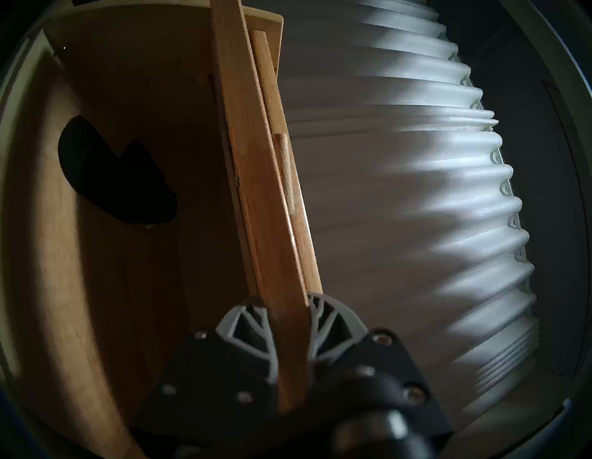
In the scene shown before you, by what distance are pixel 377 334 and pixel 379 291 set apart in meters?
1.13

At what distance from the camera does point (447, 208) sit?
124.5 cm

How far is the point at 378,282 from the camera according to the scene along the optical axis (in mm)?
1102

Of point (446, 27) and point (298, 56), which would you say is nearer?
point (298, 56)

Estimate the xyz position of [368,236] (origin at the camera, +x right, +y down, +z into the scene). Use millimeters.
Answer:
(385, 44, 1124)

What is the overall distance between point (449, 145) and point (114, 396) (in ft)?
5.74

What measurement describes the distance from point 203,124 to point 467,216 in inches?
59.96

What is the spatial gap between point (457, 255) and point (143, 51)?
1566 millimetres

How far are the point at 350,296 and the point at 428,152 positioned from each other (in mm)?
957

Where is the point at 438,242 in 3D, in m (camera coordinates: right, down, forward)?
(0.829, 0.087, 1.208)

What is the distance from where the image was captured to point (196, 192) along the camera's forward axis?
1.412 ft

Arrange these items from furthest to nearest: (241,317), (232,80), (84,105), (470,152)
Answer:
(470,152) → (84,105) → (232,80) → (241,317)

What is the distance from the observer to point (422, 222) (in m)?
1.20

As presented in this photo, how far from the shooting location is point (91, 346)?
0.15 meters

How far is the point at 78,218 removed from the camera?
0.582 ft

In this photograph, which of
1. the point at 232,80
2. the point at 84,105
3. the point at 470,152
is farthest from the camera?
the point at 470,152

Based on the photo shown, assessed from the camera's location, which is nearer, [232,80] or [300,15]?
[232,80]

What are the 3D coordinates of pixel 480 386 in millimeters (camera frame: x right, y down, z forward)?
(1226, 1033, 1136)

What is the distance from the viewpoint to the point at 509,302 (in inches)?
48.66

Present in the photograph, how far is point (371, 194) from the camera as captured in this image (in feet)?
3.77

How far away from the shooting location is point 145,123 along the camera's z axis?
0.30 m

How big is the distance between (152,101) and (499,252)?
1.83m

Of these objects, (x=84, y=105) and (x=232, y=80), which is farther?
(x=84, y=105)
